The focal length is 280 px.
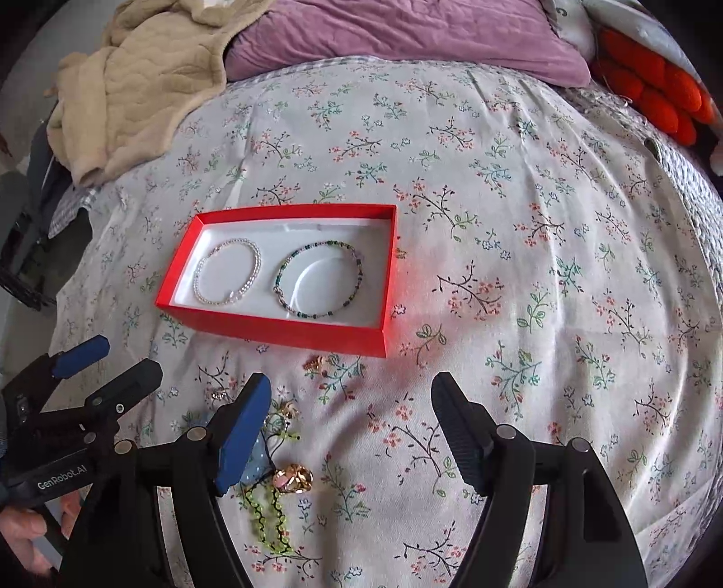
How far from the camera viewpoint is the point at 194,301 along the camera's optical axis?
20.1cm

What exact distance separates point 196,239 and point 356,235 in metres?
0.148

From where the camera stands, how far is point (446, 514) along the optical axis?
13.8cm

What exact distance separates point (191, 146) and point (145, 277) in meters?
0.233

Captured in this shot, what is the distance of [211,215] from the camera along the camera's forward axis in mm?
216

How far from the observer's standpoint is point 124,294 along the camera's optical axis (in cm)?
26.6

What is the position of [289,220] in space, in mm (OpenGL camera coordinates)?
(-50, 67, -209)

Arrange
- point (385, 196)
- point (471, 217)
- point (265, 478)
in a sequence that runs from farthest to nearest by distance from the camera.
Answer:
point (385, 196) → point (471, 217) → point (265, 478)

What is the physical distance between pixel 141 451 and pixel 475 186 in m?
0.305

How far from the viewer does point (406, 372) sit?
0.185m

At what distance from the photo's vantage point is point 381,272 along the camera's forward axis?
0.182 meters

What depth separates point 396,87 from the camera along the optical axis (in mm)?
287

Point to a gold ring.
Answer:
(294,479)

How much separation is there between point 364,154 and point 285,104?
0.156m

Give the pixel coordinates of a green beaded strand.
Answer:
[268,519]

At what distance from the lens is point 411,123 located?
0.911ft

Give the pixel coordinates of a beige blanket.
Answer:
[149,76]

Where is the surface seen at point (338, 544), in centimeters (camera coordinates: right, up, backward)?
(-1.0, -16.5, -13.9)

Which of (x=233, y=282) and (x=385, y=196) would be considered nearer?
(x=233, y=282)

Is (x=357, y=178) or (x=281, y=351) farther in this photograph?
(x=357, y=178)
